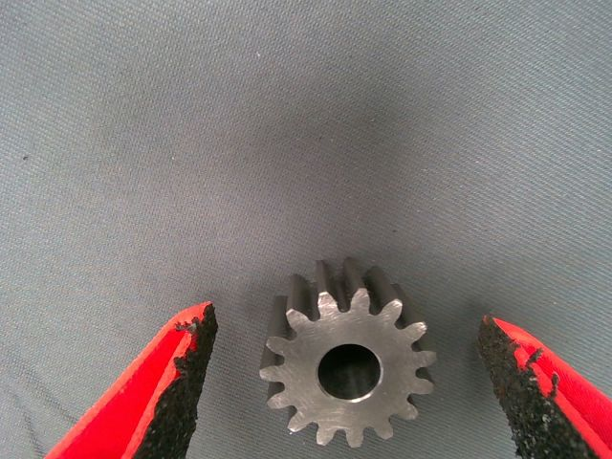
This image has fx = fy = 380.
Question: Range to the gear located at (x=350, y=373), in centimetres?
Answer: 10 centimetres or so.

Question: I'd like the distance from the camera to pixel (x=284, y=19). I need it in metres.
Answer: Somewhere near 0.09 metres.

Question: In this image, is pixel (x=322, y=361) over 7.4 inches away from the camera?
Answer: no

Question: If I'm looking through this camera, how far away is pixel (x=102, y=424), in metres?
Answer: Looks like 0.06 metres.

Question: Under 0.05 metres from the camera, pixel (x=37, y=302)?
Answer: no

